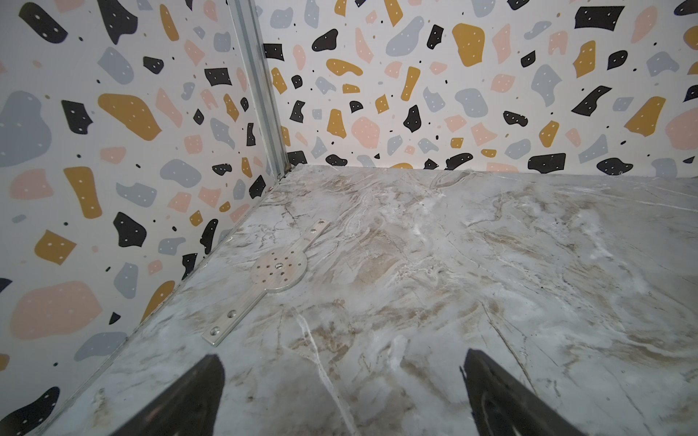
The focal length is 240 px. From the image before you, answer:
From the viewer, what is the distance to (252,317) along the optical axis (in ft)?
0.817

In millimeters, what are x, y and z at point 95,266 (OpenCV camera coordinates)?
(-266, 36, 261)

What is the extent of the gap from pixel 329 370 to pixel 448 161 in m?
0.431

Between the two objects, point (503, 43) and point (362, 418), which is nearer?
point (362, 418)

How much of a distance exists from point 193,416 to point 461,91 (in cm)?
50.3

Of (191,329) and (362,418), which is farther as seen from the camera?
(191,329)

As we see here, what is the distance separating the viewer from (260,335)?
232mm

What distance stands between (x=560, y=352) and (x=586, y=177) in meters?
0.352

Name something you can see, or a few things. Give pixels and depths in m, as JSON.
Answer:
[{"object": "marble tabletop", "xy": [472, 264], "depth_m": 0.278}, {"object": "flat perforated metal plate", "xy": [277, 270], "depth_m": 0.288}, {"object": "patterned wall", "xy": [94, 151], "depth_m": 0.251}, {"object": "aluminium post", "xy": [260, 87], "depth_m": 0.462}]

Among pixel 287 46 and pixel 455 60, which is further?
pixel 287 46

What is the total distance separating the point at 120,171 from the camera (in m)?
0.275

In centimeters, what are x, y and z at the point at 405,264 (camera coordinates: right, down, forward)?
(7.2, 3.9, 28.8)

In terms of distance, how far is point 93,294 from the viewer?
26.1 cm

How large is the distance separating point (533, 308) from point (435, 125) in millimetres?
339

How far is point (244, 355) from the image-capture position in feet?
0.715

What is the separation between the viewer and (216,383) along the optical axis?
0.089 metres

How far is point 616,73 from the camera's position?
0.358 metres

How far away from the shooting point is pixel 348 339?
222 mm
